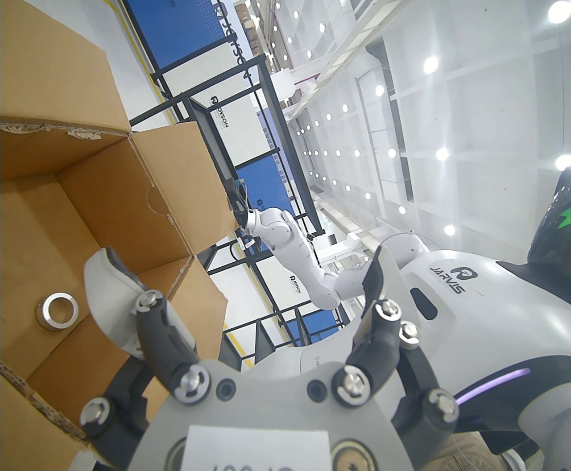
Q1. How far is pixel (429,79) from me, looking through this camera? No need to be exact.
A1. 12 ft

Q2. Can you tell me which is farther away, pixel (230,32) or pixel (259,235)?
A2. Pixel (230,32)

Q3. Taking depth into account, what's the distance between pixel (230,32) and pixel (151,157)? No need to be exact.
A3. 10 ft

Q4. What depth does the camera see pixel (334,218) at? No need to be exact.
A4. 21 ft

